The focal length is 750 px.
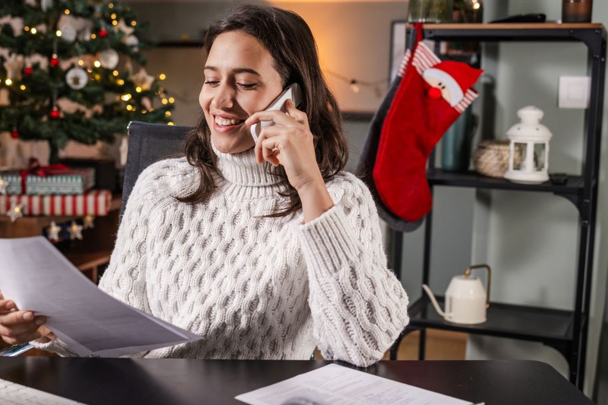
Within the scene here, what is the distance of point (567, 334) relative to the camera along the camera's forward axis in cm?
235

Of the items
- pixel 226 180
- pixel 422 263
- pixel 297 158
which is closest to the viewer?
pixel 297 158

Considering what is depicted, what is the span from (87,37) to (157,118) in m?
0.48

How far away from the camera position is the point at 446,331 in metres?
3.91

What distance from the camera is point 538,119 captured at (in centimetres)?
241

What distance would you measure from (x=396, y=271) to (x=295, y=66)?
4.39 ft

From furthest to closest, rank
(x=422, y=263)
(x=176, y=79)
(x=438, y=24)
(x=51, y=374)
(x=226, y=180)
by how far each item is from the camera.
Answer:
(x=176, y=79) > (x=422, y=263) > (x=438, y=24) > (x=226, y=180) > (x=51, y=374)

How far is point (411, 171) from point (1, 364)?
5.39 feet

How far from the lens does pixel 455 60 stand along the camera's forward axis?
265 centimetres

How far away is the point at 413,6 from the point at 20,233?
1905 mm

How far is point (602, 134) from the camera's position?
2534mm

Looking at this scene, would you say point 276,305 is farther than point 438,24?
No

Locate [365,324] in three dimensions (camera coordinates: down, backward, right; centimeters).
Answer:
(19, -118, 9)

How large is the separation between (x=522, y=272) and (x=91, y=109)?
6.67 ft

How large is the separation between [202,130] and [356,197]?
0.38 meters

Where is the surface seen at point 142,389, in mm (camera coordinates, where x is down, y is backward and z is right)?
(232, -930, -201)

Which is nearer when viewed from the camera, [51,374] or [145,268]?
[51,374]

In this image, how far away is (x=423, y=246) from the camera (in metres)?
3.42

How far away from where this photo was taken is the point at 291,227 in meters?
1.35

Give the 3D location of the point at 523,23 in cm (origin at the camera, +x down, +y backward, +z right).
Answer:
(-54, -229, 66)

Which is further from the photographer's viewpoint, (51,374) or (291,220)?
(291,220)

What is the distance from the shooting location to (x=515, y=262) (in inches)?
106

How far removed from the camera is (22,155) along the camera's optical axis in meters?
4.02
